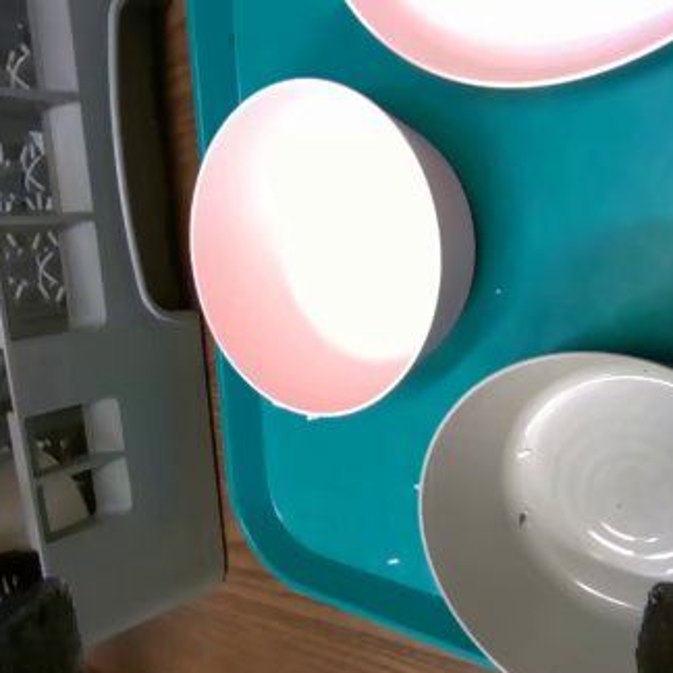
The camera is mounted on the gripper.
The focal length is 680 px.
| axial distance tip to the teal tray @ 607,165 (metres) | 0.155 |
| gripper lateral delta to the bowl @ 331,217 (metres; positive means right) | -0.012 |
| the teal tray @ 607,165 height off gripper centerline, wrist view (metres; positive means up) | 0.041 |
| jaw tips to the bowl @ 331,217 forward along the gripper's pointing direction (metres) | 0.211 |
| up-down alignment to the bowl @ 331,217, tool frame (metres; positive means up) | 0.012 |
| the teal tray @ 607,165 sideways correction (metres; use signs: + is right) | 0.081 |
